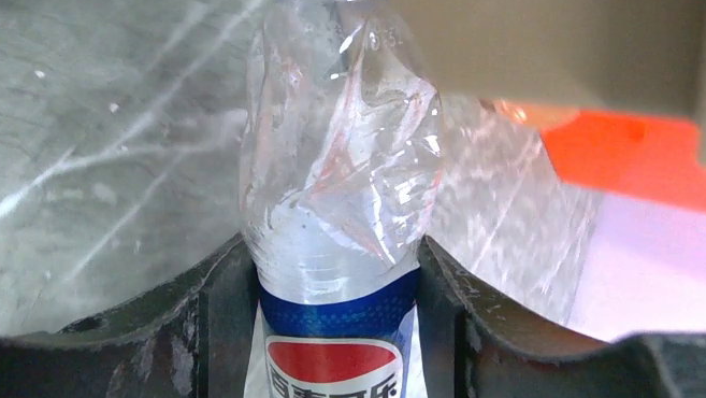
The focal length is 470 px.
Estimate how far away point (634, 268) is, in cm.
77.1
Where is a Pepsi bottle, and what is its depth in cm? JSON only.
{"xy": [339, 157], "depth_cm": 10.6}
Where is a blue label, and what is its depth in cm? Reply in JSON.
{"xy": [335, 344], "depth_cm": 12.4}
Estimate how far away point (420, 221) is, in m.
0.126
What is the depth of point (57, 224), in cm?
14.8
